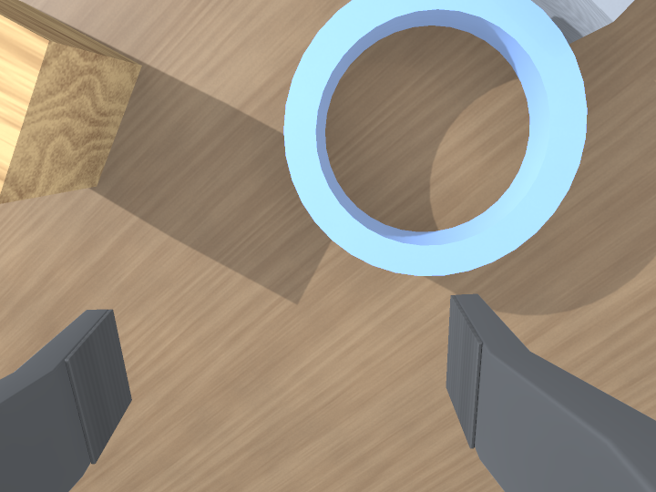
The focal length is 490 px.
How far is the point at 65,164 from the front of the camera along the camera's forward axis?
0.18 m

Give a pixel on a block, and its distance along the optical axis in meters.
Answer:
[56,104], 0.157 meters

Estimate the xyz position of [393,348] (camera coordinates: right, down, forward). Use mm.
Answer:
(27, 43, 206)

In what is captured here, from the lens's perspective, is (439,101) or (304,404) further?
(304,404)

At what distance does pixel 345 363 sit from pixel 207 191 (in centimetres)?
9.3

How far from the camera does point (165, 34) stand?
18.9 centimetres

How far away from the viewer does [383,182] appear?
0.627ft

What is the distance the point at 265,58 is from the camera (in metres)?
0.19

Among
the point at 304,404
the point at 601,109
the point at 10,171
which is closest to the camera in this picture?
the point at 10,171

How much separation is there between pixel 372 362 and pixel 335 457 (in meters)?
0.05

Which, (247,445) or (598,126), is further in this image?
(247,445)

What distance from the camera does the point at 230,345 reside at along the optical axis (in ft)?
0.71

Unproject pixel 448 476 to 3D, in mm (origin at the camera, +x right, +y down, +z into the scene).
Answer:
(53, 102, 216)

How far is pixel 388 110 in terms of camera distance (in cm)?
18.5

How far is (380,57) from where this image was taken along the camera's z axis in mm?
181

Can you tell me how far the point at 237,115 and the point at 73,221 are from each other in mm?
87

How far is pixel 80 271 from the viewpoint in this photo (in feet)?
0.71

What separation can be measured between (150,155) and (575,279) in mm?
176
